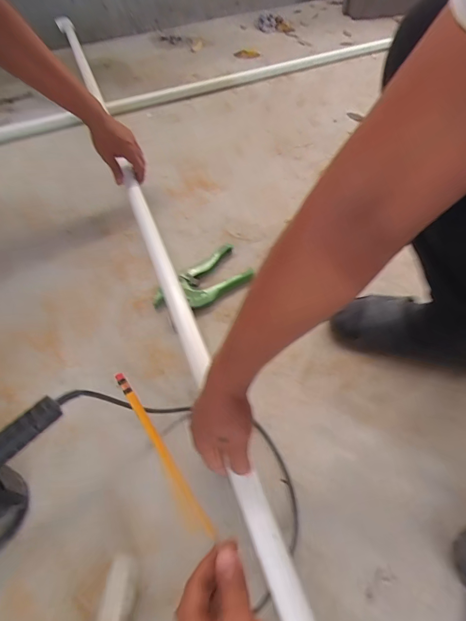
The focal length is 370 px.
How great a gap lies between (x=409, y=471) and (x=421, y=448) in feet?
0.131

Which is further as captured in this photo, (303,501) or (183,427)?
(183,427)

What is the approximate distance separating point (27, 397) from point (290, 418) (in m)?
0.406

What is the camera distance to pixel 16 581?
1.420 ft

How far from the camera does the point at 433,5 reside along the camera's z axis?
0.336m

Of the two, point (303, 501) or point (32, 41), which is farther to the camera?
point (32, 41)

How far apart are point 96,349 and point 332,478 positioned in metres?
0.417

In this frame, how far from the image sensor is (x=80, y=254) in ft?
2.583

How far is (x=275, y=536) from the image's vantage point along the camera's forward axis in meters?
0.417

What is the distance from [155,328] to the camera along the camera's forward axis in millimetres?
657

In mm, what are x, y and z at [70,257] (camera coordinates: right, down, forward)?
(-342, -113, 782)

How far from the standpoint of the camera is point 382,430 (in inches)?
21.62

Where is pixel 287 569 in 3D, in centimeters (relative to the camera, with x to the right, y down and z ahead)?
(5.8, 28.0, 40.1)

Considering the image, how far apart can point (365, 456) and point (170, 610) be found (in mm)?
308

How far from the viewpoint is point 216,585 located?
28.2 cm

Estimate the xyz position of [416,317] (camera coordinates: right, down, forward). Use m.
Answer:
(0.295, 0.012, 0.599)

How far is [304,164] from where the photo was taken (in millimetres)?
1041

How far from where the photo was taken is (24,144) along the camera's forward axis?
1.067 m

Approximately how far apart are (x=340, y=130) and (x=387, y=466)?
999 mm

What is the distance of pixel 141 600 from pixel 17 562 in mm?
157

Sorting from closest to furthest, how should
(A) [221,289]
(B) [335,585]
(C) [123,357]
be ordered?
1. (B) [335,585]
2. (C) [123,357]
3. (A) [221,289]

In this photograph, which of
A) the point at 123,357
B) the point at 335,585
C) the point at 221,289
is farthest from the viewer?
the point at 221,289

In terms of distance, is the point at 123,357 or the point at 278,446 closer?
the point at 278,446
